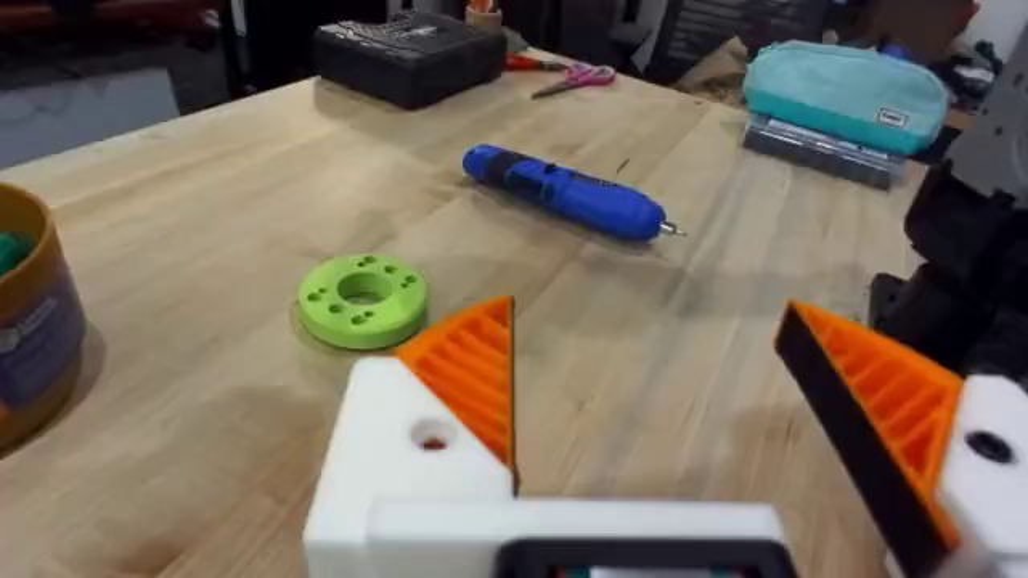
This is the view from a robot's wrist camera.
gripper aperture needed for the blue screwdriver? Report lengths in cm.
Answer: Something like 4.3 centimeters.
Tell me how far into the scene the blue screwdriver sits, measured from the camera. Report lengths in cm.
Answer: It's about 52.5 centimeters away.
longest dimension the blue screwdriver
Report lengths in cm.
Answer: 22.9 centimeters end to end.
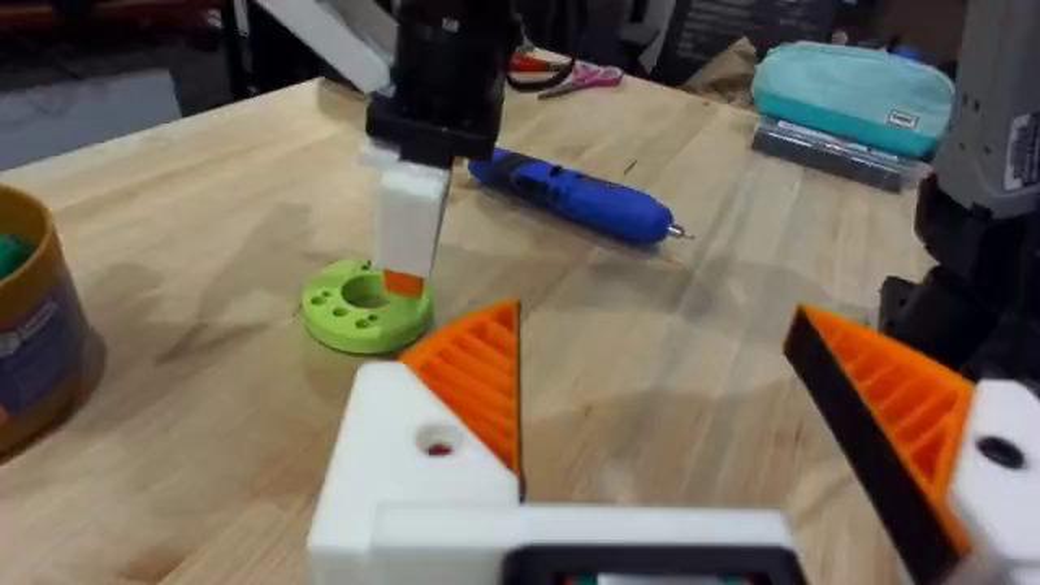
Tell me how far into the scene the orange-yellow bucket sits, measured from the camera. Report lengths in cm.
Answer: It's about 28.2 centimeters away.
